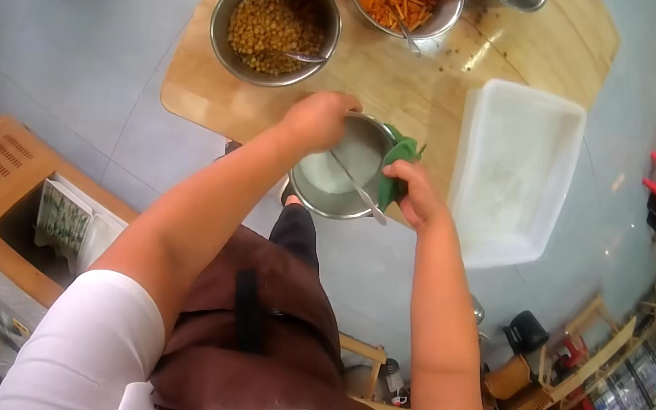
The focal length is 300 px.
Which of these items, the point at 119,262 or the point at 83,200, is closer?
the point at 119,262

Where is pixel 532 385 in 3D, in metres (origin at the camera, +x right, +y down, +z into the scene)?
(1.583, 1.324, 1.587)

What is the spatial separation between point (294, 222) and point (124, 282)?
2.311 feet

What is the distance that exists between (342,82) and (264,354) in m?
0.397

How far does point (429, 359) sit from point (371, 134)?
347mm

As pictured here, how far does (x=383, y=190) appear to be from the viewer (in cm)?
40.8

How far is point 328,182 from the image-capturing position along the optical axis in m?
0.501

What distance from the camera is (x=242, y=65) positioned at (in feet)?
1.313

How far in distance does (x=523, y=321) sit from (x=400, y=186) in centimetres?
229.6

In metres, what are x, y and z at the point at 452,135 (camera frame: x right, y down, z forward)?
(0.228, -0.131, 0.512)

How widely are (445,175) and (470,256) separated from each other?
17.9 cm

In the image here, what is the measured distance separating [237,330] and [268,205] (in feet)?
2.129

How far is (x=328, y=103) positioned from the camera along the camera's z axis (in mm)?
350

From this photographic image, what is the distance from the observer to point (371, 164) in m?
0.495

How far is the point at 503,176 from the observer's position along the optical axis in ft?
1.671

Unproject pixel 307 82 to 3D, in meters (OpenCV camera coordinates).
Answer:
(-0.031, -0.192, 0.445)

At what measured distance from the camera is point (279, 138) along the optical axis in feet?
1.049

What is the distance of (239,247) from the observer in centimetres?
54.6

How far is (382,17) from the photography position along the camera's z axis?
1.282 feet
